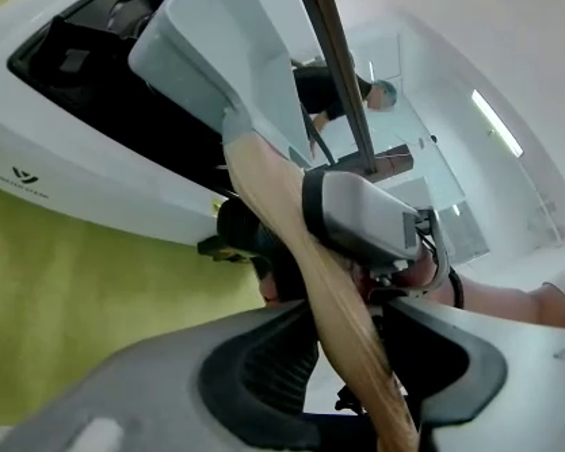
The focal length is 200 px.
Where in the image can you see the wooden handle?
(340, 320)

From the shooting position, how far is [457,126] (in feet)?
7.438

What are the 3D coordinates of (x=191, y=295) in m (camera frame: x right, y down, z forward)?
(-0.082, 0.062, 0.186)

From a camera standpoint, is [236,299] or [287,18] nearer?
[236,299]

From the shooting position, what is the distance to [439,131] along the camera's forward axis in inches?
101.66

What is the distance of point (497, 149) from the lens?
1.793m

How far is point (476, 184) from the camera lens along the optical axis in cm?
219.0

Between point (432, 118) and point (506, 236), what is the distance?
2.436 metres

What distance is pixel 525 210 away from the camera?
1.656 meters

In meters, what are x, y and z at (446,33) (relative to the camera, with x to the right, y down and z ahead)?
(1.447, -1.900, 1.019)

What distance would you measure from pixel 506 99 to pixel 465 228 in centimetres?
229.2

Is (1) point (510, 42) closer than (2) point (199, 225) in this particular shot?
No

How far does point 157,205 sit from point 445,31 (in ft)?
8.563

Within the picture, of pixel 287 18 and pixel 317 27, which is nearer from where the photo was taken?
pixel 317 27

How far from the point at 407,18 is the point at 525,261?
3.767 meters

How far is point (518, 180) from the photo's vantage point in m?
1.662

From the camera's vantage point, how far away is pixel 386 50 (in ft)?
7.913

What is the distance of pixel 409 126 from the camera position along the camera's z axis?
2.983 metres
